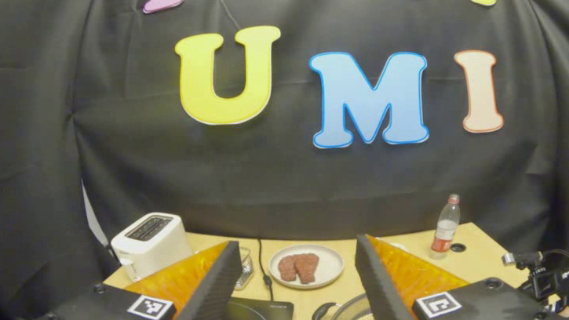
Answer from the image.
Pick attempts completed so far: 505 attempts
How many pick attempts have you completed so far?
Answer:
505 attempts
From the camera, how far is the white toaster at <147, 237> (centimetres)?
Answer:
59.4 cm
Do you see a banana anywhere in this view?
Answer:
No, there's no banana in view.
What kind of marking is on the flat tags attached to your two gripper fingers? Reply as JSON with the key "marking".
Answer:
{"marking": "black and white square fiducial pattern"}
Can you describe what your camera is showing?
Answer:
Your two gripper fingers reach toward a light wooden table holding a white toaster, a plate with reddish-brown pieces of food and a bottle, in front of a black curtain with colorful letters on it.
